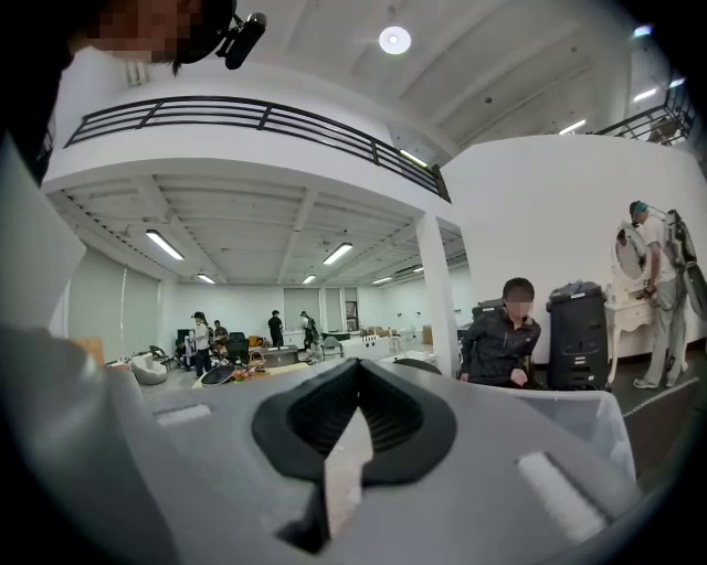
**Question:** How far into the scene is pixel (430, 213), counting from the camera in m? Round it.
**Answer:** Maybe 2.1 metres.

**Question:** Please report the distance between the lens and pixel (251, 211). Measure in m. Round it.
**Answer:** About 2.0 metres from the camera.

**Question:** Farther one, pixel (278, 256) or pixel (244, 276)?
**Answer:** I'd go with pixel (244, 276).

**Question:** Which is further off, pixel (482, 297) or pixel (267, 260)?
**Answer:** pixel (267, 260)

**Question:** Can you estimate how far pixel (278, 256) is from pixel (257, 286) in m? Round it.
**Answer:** Best guess: 2.4 metres.

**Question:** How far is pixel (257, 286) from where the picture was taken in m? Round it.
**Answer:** I'd estimate 5.3 metres.

